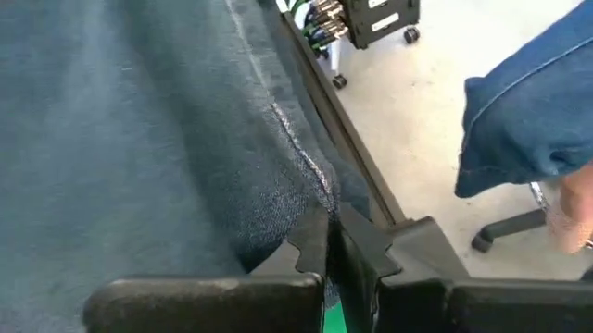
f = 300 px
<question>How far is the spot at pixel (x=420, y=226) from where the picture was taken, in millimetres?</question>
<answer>113 millimetres</answer>
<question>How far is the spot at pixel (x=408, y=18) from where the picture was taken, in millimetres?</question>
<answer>458 millimetres</answer>
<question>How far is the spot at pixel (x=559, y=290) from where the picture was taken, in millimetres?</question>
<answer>34 millimetres</answer>
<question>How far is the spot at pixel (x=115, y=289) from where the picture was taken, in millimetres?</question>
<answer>35 millimetres</answer>
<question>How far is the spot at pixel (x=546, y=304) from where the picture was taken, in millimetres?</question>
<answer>33 millimetres</answer>
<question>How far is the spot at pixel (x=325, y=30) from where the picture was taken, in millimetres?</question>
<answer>443 millimetres</answer>
